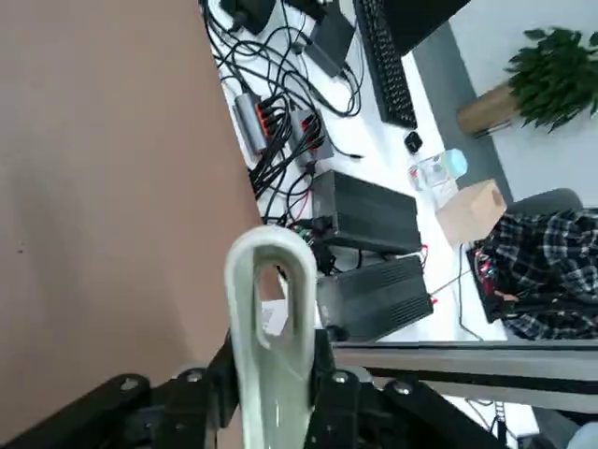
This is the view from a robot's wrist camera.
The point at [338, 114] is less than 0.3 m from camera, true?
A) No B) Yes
A
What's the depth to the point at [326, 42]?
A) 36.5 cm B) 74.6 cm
B
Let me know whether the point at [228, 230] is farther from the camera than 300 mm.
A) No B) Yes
B
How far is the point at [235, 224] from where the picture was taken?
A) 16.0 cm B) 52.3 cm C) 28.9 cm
B
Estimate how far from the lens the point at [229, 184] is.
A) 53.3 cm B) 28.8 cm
A
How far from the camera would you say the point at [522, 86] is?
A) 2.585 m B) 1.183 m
A
